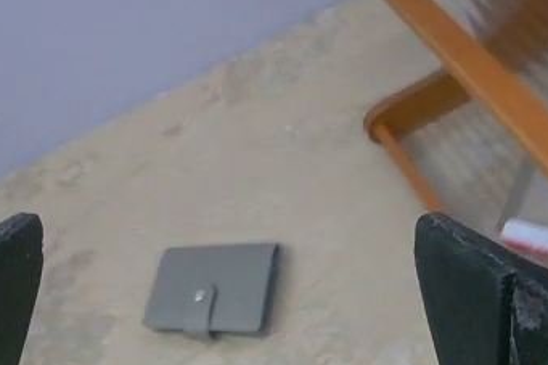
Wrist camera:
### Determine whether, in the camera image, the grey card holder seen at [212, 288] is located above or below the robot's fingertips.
below

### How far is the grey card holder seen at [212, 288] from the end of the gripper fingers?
approx 35.3 cm

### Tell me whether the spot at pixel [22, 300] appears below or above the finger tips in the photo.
below

